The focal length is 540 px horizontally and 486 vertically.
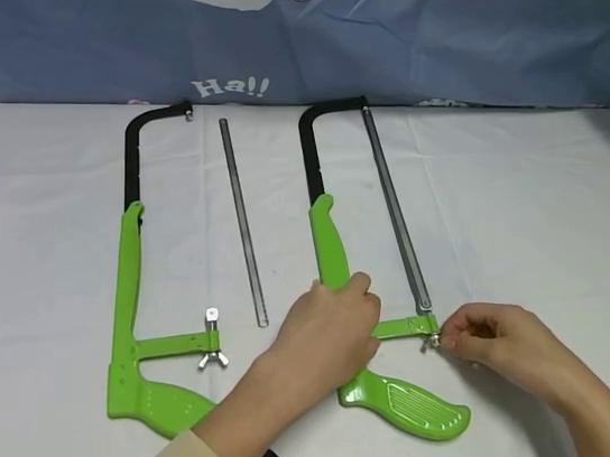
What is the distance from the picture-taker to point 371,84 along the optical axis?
665 millimetres

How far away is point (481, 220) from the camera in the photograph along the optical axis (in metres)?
0.633

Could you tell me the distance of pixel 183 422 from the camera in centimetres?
47.6

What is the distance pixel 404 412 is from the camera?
502 millimetres

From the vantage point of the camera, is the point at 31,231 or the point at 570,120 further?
the point at 570,120

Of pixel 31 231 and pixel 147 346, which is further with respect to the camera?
pixel 31 231

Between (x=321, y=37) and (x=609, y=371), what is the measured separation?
1.520ft

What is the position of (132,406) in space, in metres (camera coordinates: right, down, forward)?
(-0.149, 0.168, 0.485)

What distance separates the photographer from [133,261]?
1.836 feet

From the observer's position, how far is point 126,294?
1.770ft

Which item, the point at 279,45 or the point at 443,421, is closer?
the point at 443,421

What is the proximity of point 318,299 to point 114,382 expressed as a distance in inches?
7.95

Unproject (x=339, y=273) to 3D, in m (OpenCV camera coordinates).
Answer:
(0.036, 0.050, 0.577)

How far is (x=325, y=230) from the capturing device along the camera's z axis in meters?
0.607

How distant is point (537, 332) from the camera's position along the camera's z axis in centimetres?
48.6

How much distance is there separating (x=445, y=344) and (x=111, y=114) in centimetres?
49.9

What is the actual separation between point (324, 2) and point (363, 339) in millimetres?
360

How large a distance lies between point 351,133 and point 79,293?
15.21 inches

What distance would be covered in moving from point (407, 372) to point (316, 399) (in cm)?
13.5

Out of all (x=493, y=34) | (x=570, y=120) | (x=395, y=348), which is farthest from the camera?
(x=570, y=120)

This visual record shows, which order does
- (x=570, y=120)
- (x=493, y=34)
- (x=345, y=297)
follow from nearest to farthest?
(x=345, y=297) → (x=493, y=34) → (x=570, y=120)

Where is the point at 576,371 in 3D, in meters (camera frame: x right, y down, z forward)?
(0.216, 0.124, 0.459)

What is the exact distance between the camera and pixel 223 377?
0.518m
